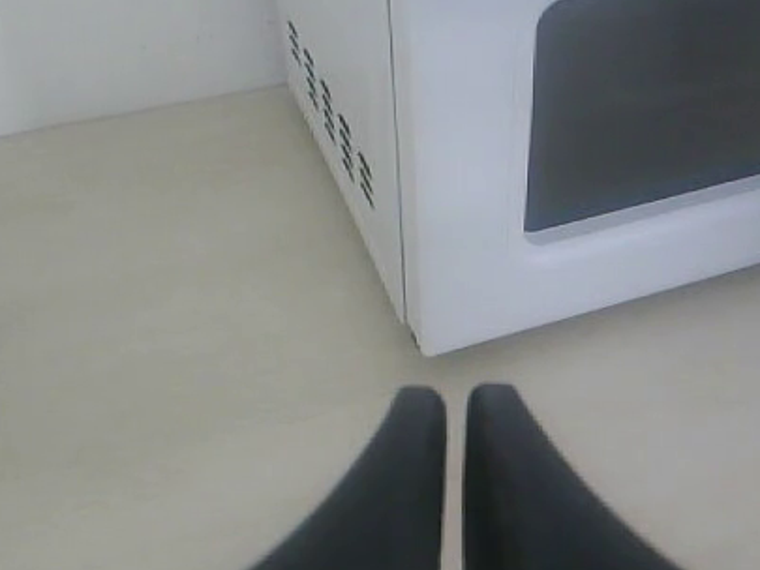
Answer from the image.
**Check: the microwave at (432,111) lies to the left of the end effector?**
Yes

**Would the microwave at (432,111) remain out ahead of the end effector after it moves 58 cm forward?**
No

